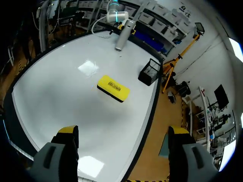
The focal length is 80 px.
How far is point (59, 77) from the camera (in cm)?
22.5
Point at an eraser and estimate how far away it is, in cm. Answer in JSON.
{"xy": [113, 88], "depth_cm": 26.1}
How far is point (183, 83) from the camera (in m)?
1.339
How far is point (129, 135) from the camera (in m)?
0.228
